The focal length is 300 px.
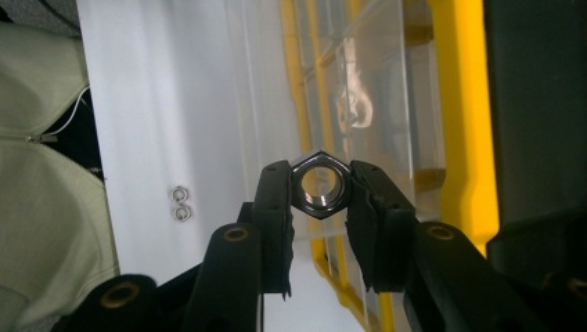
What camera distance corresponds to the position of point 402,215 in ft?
0.251

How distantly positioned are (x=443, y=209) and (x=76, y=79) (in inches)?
18.71

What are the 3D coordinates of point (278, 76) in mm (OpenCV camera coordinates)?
(-20, -124, 420)

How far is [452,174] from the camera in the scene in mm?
137

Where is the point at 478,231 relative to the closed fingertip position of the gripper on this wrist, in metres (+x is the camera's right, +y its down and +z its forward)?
(0.072, 0.022, 0.018)

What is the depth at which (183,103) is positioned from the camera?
39.7 centimetres

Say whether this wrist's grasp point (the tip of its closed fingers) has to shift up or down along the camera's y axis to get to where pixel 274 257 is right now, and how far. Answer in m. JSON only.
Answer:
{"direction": "down", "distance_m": 0.017}

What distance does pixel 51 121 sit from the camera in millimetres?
375

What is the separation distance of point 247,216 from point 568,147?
0.481ft

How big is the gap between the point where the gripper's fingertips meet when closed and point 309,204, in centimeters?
1.3

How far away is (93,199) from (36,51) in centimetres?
22.8

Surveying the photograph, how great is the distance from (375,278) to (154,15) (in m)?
0.426

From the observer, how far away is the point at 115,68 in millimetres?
378

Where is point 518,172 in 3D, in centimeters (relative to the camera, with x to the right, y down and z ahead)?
(9.8, 0.3, 12.9)

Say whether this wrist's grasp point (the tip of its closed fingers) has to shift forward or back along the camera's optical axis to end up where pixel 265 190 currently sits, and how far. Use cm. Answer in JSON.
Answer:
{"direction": "back", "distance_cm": 2.3}

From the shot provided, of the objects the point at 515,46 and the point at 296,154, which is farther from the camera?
the point at 296,154

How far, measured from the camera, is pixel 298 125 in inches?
16.58

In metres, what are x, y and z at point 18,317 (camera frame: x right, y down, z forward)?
(-0.331, 0.184, 0.363)

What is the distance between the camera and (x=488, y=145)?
12.7cm

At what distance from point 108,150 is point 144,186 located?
0.063 metres

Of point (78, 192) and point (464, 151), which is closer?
point (464, 151)

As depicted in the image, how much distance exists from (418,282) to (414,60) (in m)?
0.201

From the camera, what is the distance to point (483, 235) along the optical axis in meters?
0.132

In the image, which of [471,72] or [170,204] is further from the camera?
[170,204]

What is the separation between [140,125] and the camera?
0.388m
